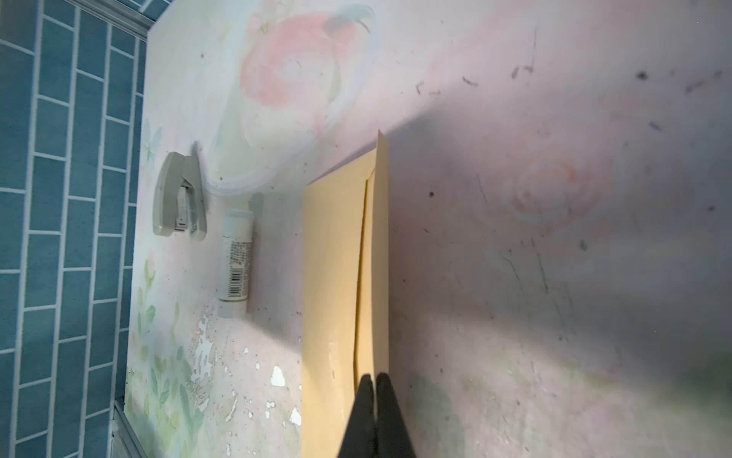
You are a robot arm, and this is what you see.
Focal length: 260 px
The depth of the point at <564, 93> is 118 mm.
Judging by eye, the point at <203, 381> is 317 mm from the camera.
In camera coordinates, the point at <281, 138> has a depth of 240 mm.
Checking the point at <533, 276> against the point at <250, 85>, the farther from the camera turns out to be the point at <250, 85>.
The distance from the camera to the point at <430, 407> is 148 mm.
The real-world distance between the point at <533, 276> and the point at <281, 138> is approximately 224 mm.
From where the picture was taken, the point at <509, 104> is about 130 mm away.
